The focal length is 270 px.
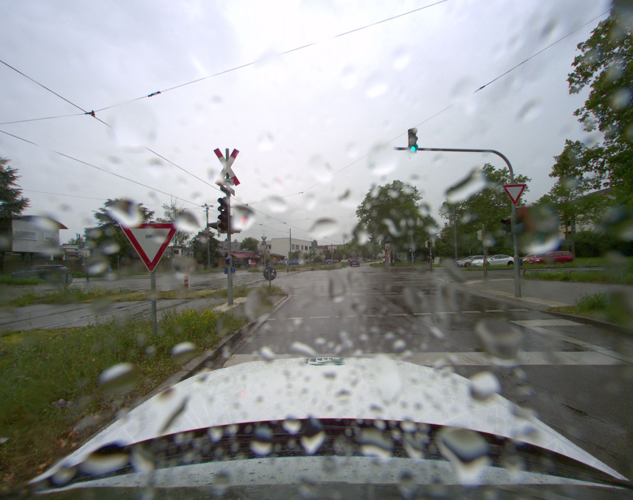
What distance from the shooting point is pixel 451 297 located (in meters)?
9.56

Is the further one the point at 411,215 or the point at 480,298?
the point at 411,215

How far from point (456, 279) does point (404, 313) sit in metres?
11.2

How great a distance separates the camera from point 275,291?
11.2 m

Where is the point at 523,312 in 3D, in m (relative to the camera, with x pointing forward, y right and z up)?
(6.97, 5.49, -1.63)

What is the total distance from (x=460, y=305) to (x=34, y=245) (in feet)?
198

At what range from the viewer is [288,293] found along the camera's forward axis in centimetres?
1113

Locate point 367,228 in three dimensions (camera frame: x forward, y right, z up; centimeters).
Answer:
(5585, 1061, 449)

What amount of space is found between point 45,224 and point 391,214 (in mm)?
62270

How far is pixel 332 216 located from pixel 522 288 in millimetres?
26627

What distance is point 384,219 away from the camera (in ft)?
164

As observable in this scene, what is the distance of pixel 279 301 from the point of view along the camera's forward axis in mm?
9452

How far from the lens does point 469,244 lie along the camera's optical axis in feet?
194

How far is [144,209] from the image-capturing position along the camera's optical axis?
68.8m

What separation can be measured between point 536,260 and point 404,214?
21207mm

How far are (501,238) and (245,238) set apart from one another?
191 ft

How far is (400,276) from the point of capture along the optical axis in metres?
19.2

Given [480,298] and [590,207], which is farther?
[590,207]

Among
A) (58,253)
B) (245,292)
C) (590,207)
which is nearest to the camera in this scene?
(245,292)

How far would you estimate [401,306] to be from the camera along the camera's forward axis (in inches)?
320

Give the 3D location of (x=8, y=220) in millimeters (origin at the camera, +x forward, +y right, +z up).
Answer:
(39462, -45053, 4160)

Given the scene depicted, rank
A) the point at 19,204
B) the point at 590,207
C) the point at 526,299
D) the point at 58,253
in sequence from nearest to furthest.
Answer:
1. the point at 526,299
2. the point at 590,207
3. the point at 19,204
4. the point at 58,253

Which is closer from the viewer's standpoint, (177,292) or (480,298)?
(480,298)
